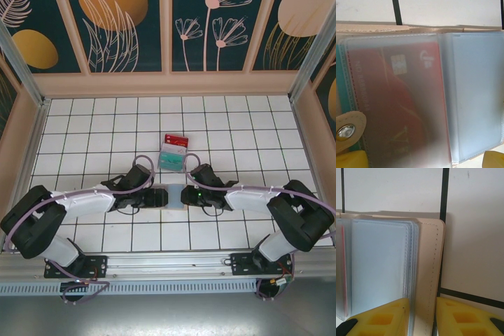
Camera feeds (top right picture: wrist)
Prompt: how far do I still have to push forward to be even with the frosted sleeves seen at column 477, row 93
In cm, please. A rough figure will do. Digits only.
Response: 5

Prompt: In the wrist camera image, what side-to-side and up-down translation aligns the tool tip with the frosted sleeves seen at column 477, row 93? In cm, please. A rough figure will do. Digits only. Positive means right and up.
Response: 4, 2

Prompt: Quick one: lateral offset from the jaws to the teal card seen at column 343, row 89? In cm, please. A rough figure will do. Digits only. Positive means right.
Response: -4

